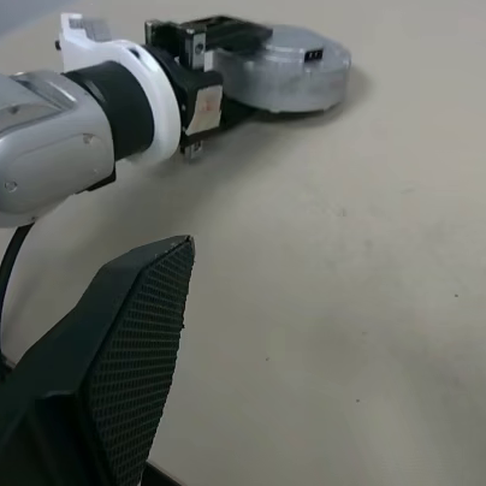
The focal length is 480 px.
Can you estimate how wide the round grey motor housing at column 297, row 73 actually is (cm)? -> About 5.2 centimetres.
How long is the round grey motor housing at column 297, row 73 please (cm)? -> About 7.6 centimetres.
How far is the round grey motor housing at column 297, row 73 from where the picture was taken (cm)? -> About 25.7 centimetres.
